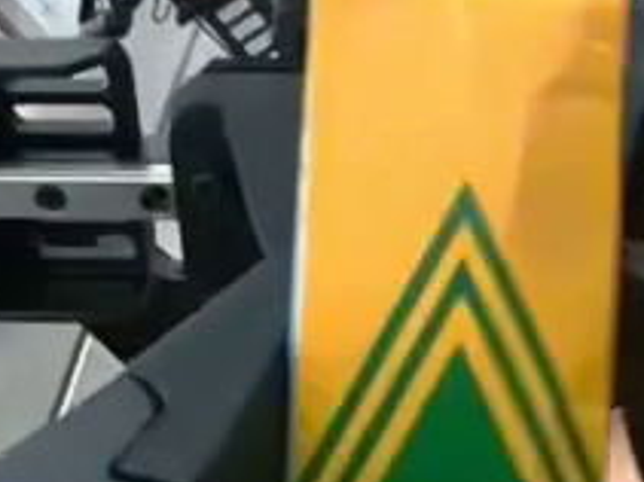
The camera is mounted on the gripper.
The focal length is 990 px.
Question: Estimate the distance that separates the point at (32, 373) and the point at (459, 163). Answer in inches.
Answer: 136.6 inches.

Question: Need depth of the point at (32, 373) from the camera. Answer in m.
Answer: 3.386 meters.

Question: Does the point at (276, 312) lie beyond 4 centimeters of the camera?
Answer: Yes.

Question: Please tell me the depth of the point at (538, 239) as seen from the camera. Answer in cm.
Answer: 7.8 centimeters.

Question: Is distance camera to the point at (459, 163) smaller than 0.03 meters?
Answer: No.

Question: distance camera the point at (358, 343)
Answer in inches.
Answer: 3.1 inches.

